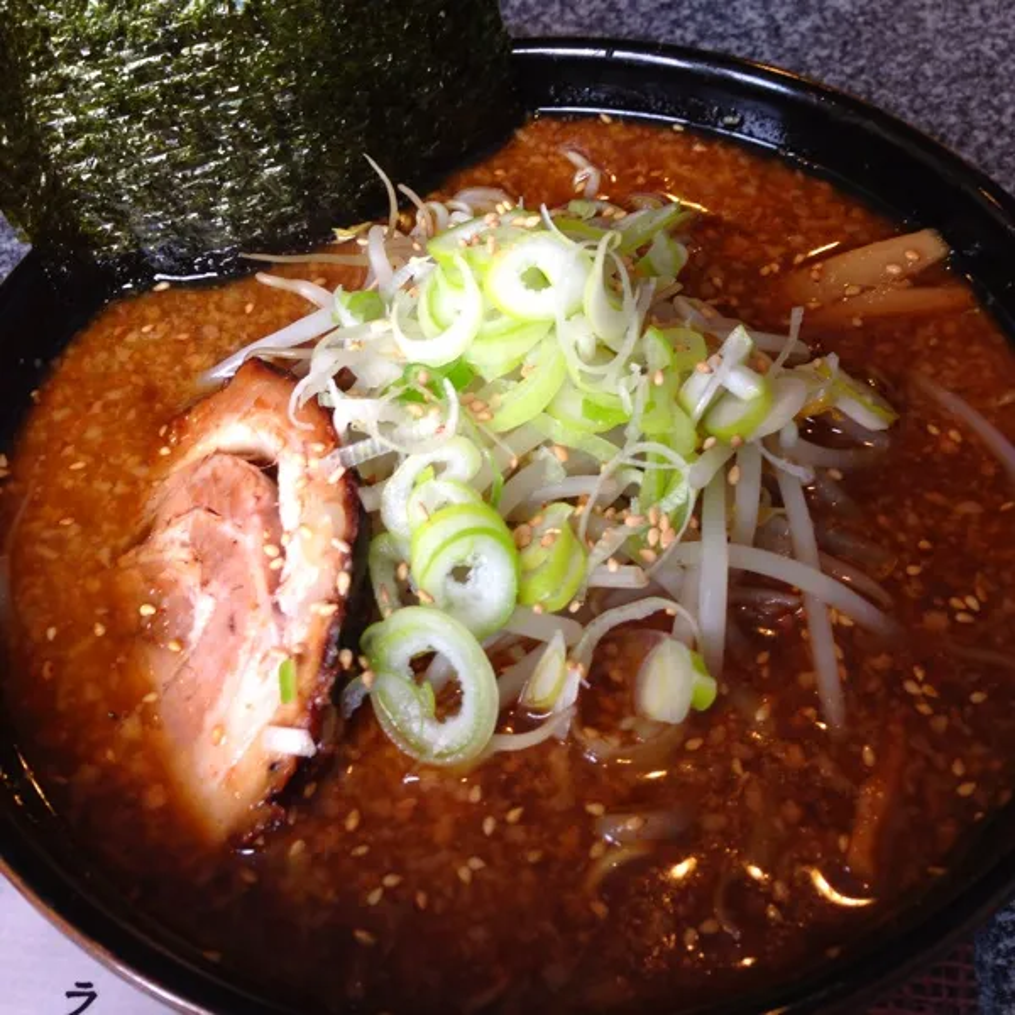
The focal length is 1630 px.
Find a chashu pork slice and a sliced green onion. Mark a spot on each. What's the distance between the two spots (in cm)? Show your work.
Chashu pork slice: pixel (242, 594), depth ≈ 26.7 cm
Sliced green onion: pixel (418, 699), depth ≈ 25.7 cm
Gap in the image plane ≈ 3.3 cm
Depth gap = 26.7 - 25.7 = 1.0 cm
Total distance = sqrt(gap in the image plane^2 + depth gap^2) = sqrt(3.3^2 + 1.0^2) = 3.4 cm
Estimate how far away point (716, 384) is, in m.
0.27
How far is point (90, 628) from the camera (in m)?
0.27
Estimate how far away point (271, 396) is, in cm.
28.0
